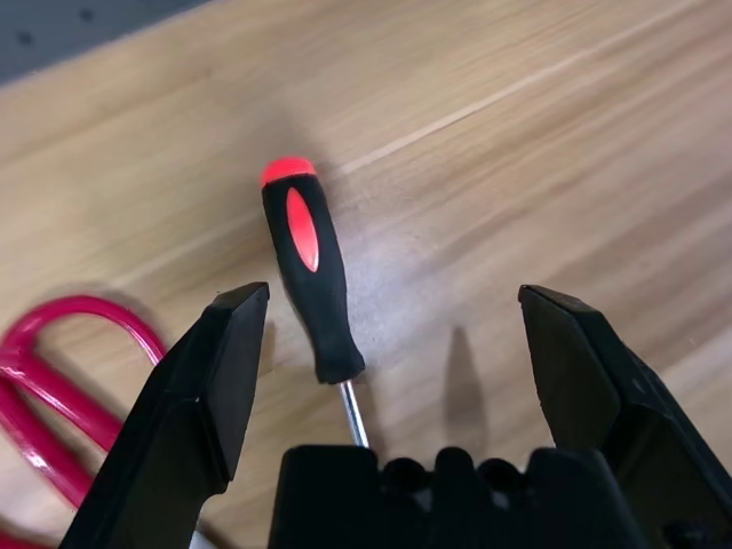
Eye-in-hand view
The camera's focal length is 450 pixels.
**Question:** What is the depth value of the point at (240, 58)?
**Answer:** It's 19.7 centimeters away.

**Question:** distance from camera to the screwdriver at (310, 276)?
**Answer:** Its depth is about 16.4 centimeters.

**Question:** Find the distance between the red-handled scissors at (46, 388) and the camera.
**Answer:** It's 16.2 centimeters away.

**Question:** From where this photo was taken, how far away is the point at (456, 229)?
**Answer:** The point at (456, 229) sits about 18.7 centimeters away.

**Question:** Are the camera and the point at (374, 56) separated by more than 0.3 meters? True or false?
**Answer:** False

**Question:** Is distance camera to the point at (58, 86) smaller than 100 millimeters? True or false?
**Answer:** False

